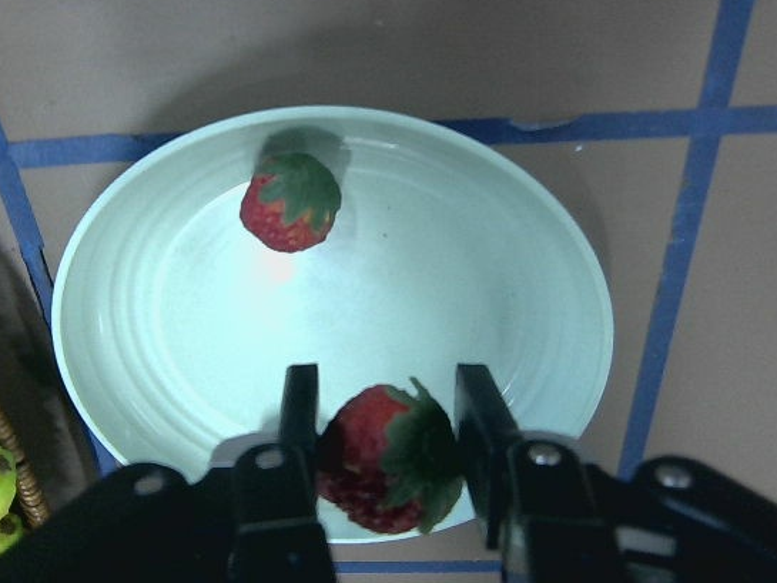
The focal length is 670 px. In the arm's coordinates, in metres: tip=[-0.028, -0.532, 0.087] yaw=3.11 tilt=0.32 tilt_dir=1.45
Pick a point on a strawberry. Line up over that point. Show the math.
Strawberry: pixel (389, 465)
Going straight down, the gripper lands at: (390, 400)
Offset right in the image ≈ 0.000 m
Offset up in the image ≈ 0.005 m, ignoring height (the point only appears below the landing spot because of the viewpoint)
Image right, in the arm's axes = (cos(yaw), sin(yaw)) = (cos(3.11), sin(3.11)) = (-1.000, 0.032)
Image up, in the arm's axes = (-sin(yaw), cos(yaw)) = (-0.032, -1.000)
Move = offset right × image right + offset up × image up = 0.000 × (-1.000, 0.032) + 0.005 × (-0.032, -1.000) = (0.000, -0.005) m
Goal = tip + move = (-0.028, -0.532) + (0.000, -0.005) = (-0.028, -0.537) m
Distance to move = √(0.000² + (-0.005)²) = 0.005 m
Lined up to begin with (within 0.02 m)? 0.005 < 0.02, so yes
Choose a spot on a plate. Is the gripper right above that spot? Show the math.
Plate: pixel (449, 262)
Going straight down, the gripper lands at: (390, 400)
Offset right in the image ≈ 0.022 m
Offset up in the image ≈ -0.012 m, ignoring height (the point only appears above the landing spot because of the viewpoint)
Image right, in the arm's axes = (cos(yaw), sin(yaw)) = (cos(3.11), sin(3.11)) = (-1.000, 0.032)
Image up, in the arm's axes = (-sin(yaw), cos(yaw)) = (-0.032, -1.000)
Move = offset right × image right + offset up × image up = 0.022 × (-1.000, 0.032) + (-0.012) × (-0.032, -1.000) = (-0.022, 0.013) m
Goal = tip + move = (-0.028, -0.532) + (-0.022, 0.013) = (-0.050, -0.519) m
Distance to move = √((-0.022)² + 0.013²) = 0.026 m
Lined up (within 0.02 m)? 0.026 ≥ 0.02, so no
